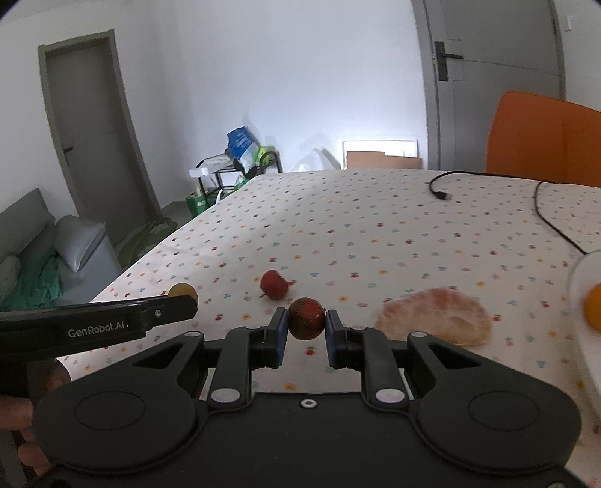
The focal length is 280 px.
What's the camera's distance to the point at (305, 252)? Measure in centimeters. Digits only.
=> 29.2
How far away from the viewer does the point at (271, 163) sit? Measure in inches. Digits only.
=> 71.4
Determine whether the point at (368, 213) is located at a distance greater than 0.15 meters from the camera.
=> Yes.
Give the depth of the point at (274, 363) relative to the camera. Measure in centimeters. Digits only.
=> 9.3
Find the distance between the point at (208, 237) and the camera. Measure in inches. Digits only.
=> 14.2
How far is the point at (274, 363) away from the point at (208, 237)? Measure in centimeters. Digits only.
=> 30.0
